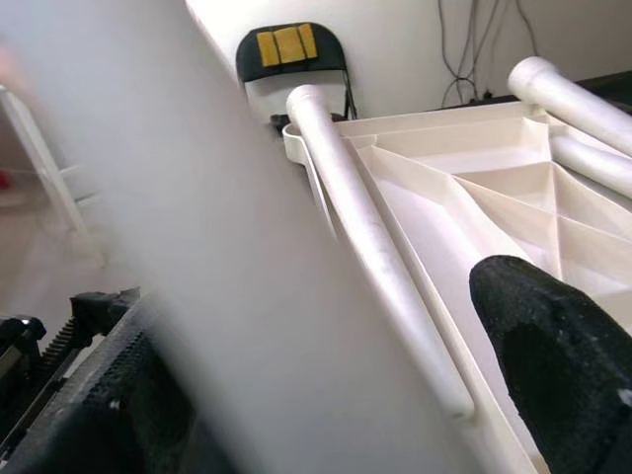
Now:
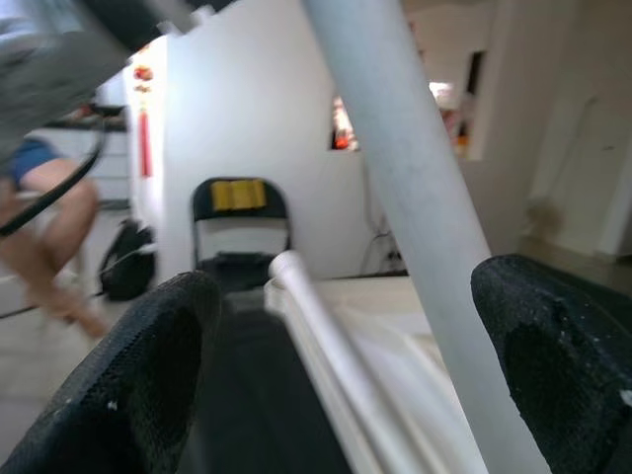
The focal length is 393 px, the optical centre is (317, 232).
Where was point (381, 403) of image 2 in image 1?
[392, 256]
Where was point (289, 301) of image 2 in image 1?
[304, 148]
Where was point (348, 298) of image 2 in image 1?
[381, 137]
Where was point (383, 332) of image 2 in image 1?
[420, 173]
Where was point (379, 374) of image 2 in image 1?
[404, 223]
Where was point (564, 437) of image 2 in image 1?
on the gripper
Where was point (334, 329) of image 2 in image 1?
[348, 170]
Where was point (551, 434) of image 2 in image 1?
on the gripper
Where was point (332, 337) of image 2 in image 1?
[343, 179]
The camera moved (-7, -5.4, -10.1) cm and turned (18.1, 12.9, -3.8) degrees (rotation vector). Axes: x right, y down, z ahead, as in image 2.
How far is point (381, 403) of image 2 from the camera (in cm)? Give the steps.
In image 1: (392, 256)
Lens distortion: small
Without the rotation = (392, 256) rotated by (-18.1, -12.9, 3.8) degrees = (298, 389)
Disparity in x = 298 - 381 = -83 px
Pixels from centre = 298 - 317 = -19 px
Depth = (focal length * move right - pixels from centre * move ahead) / disparity = (393 * (-7) - (-19) * (-10.1)) / (-83) = (-2751 - 191.9) / (-83) = -2942.9 / (-83) = 35.5 cm
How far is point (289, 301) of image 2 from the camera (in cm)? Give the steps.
In image 1: (304, 148)
Lens distortion: small
Without the rotation = (304, 148) rotated by (-18.1, -12.9, 3.8) degrees = (215, 270)
Disparity in x = 215 - 289 = -74 px
Pixels from centre = 215 - 317 = -102 px
Depth = (focal length * move right - pixels from centre * move ahead) / disparity = (393 * (-7) - (-102) * (-10.1)) / (-74) = (-2751 - 1030.2) / (-74) = -3781.2 / (-74) = 51.1 cm
